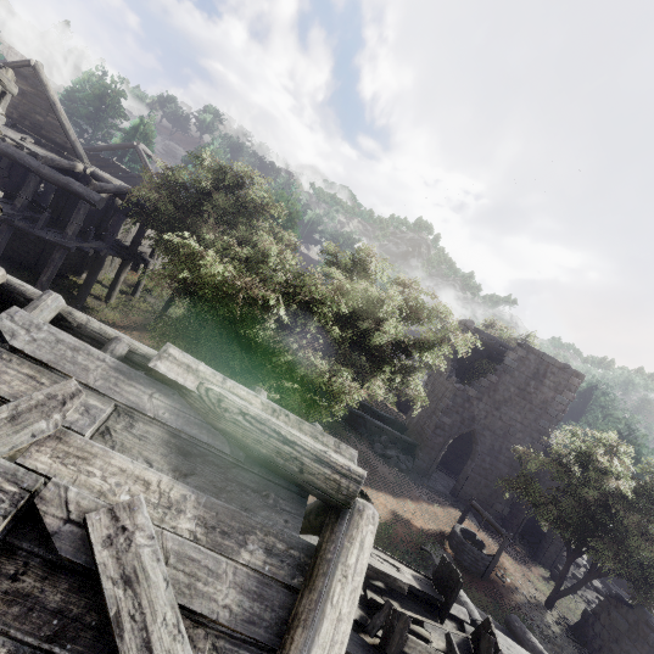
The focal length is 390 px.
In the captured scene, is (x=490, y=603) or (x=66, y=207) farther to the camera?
(x=66, y=207)

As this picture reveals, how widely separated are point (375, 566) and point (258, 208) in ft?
49.6

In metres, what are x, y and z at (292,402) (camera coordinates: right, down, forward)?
(-0.84, 1.93, 10.09)

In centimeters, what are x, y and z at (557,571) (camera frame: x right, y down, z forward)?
(1262, 1333, 2134)

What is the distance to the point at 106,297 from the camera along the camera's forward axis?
69.4ft

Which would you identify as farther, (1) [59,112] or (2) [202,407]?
(1) [59,112]

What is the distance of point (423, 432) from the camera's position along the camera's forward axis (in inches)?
923

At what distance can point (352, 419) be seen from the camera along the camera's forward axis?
77.1 feet

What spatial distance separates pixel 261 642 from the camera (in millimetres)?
2911

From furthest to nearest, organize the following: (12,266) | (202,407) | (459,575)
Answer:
(12,266) > (459,575) > (202,407)

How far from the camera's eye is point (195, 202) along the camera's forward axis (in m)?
18.6

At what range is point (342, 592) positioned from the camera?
3119 millimetres

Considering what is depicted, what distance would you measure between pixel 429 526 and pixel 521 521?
411 inches

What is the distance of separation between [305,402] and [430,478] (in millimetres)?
15599

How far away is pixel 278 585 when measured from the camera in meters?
3.20

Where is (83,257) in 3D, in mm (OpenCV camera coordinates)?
(-12950, -3729, 21108)

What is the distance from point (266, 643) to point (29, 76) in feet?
82.9

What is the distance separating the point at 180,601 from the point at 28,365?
2.29 metres

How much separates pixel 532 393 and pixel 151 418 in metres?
22.7

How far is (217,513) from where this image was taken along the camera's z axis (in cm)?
336

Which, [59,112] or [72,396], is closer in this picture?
[72,396]

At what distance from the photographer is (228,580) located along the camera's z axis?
3.05 metres

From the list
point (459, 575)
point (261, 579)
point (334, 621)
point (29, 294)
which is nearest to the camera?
point (334, 621)
